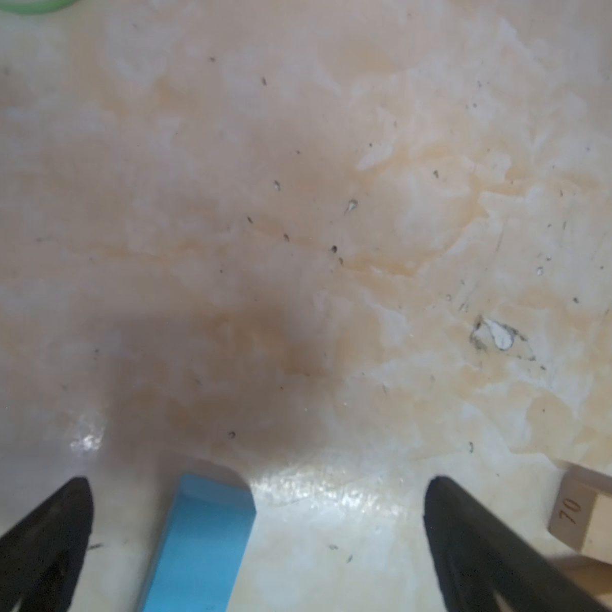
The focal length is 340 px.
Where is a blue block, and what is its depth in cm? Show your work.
Pixel: (195, 566)
Edges: (161, 540), (240, 565)
Apparent size = sqrt((240 - 161)^2 + (565 - 540)^2) = 83 px
Actual size: about 2.9 cm
Depth = focal length * actual size / apparent size = 340 * 2.9 / 83 = 11.9 cm
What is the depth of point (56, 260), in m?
0.123
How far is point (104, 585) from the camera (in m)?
0.127
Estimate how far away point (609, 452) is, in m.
0.158
